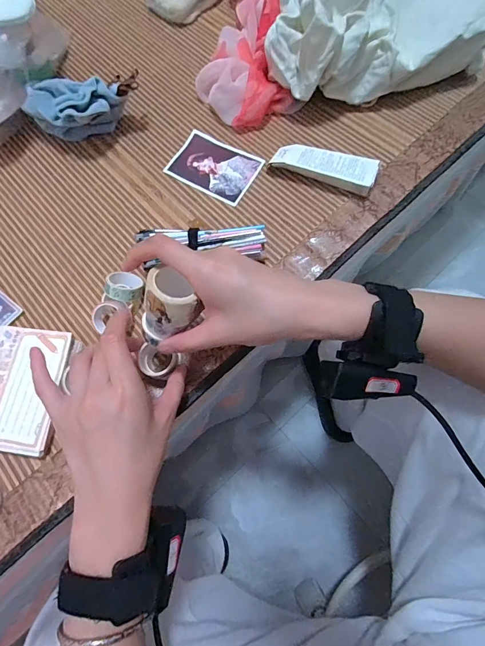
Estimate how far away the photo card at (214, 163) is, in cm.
43.8
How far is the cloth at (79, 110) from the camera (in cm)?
43.4
